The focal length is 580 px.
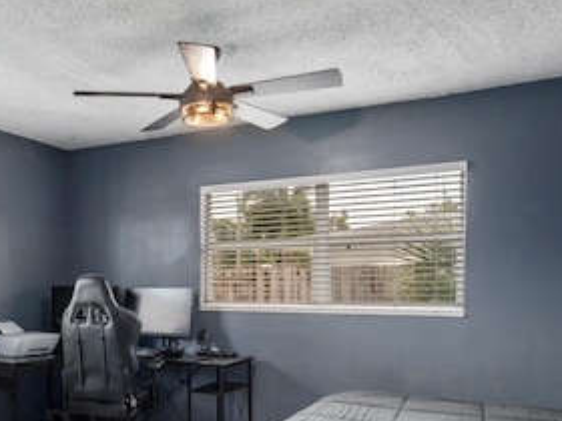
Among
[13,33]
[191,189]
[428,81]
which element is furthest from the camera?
[191,189]

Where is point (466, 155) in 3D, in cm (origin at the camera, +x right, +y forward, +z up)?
(112, 405, 31)

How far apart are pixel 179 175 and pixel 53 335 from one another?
5.29 feet

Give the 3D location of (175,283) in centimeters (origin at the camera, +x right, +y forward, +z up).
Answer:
(-86, 461, -59)

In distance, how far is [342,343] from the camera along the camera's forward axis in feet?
13.5

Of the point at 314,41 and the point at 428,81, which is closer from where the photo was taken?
the point at 314,41

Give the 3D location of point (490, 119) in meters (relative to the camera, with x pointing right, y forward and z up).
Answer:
(1.24, 4.04, 0.53)

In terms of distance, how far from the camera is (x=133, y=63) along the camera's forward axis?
325 cm

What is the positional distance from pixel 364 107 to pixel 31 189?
2.66 meters

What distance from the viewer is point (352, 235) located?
4.27m

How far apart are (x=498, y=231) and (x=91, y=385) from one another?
107 inches

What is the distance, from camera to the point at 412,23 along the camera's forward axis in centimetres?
305

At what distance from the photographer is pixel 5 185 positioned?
171 inches

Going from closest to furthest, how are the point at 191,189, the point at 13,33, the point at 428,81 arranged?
1. the point at 13,33
2. the point at 428,81
3. the point at 191,189

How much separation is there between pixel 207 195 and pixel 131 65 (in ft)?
5.08

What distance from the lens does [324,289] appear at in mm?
4293

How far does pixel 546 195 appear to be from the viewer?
3861 mm

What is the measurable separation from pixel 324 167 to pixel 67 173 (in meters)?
2.32

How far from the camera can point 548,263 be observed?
3.81 metres

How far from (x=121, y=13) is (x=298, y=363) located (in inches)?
104

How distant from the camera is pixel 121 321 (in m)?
3.51

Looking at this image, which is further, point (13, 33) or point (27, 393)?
point (27, 393)

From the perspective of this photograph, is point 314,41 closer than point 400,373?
Yes
